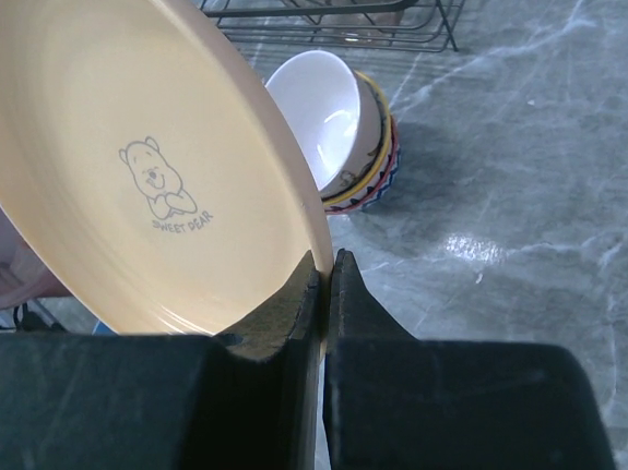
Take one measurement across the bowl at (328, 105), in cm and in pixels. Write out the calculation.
True size: about 10.8 cm
Edge pixels: (300, 53), (362, 176)
Size in pixels = sqrt((362 - 300)^2 + (176 - 53)^2) = 138 px
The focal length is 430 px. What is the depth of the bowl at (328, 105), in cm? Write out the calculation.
Distance = focal length * true size / size in pixels = 430 * 10.8 / 138 = 33.7 cm
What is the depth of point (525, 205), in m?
0.340
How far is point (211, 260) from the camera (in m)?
0.190
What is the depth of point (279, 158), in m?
0.106
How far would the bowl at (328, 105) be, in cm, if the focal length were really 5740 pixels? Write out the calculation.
Distance = focal length * true size / size in pixels = 5740 * 10.8 / 138 = 449.2 cm
